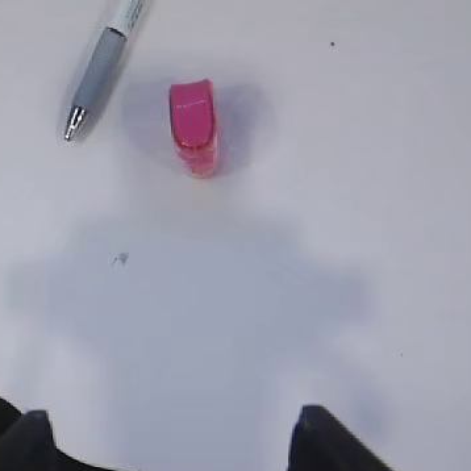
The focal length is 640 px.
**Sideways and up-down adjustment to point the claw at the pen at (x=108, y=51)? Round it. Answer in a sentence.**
To center the pen at (x=108, y=51) on the tool axis, the gripper moves 1 in to the left and 2 in up.

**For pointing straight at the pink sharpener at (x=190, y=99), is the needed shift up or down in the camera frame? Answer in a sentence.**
In the wrist camera image, pointing straight at the pink sharpener at (x=190, y=99) requires the gripper to move up.

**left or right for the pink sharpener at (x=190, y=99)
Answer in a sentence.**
The pink sharpener at (x=190, y=99) is positioned to the gripper's right.

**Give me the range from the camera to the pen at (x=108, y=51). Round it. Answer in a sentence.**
The depth of the pen at (x=108, y=51) is 12 in.

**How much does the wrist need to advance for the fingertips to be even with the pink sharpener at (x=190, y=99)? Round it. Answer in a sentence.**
The forward offset of the pink sharpener at (x=190, y=99) from the gripper's fingertips along the tool axis is 7 in.

